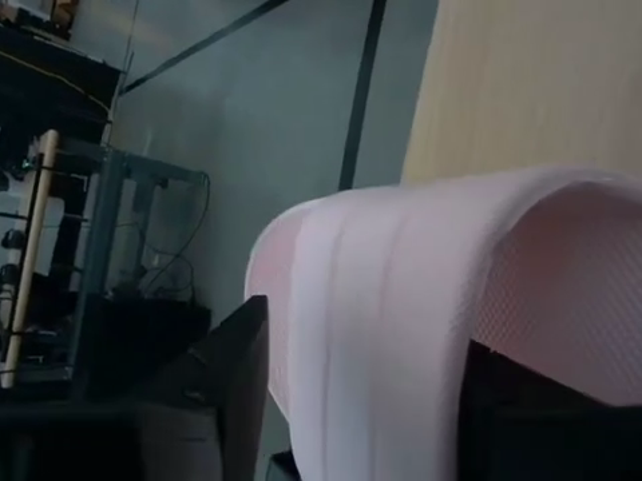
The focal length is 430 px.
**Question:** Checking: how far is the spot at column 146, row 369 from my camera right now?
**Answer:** Looking through the camera, the spot at column 146, row 369 is about 6.1 feet away.

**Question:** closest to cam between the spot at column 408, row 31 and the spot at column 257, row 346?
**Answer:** Of the spot at column 408, row 31 and the spot at column 257, row 346, the camera is closer to the spot at column 257, row 346.

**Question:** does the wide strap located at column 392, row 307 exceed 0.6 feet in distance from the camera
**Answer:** No.

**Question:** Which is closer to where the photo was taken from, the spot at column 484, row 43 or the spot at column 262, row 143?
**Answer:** Comparing the spot at column 484, row 43 and the spot at column 262, row 143, the smaller distance from the camera belongs to the spot at column 484, row 43.

